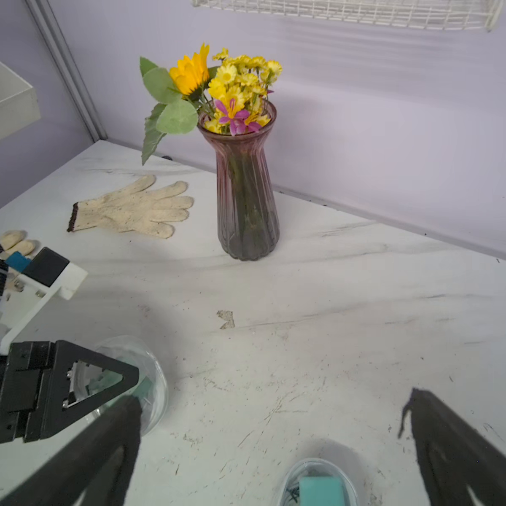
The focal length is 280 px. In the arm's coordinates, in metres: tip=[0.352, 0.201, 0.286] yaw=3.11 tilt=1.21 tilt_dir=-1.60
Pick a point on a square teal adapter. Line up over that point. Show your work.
Square teal adapter: at (320, 488)
Where the gripper would land: (274, 488)
Offset right in the image ≈ 0.042 m
Offset up in the image ≈ -0.002 m
Image right, in the arm's axes = (cos(yaw), sin(yaw)) = (cos(3.11), sin(3.11)) = (-1.000, 0.032)
Image up, in the arm's axes = (-sin(yaw), cos(yaw)) = (-0.032, -1.000)
Move = offset right · image right + offset up · image up = 0.042 · (-1.000, 0.032) + (-0.002) · (-0.032, -1.000) = (-0.042, 0.003) m
Goal = tip + move = (0.352, 0.201) + (-0.042, 0.003) = (0.310, 0.204) m
Distance to move = √((-0.042)² + 0.003²) = 0.042 m
Lined up to begin with (within 0.02 m)? 0.042 ≥ 0.02, so no
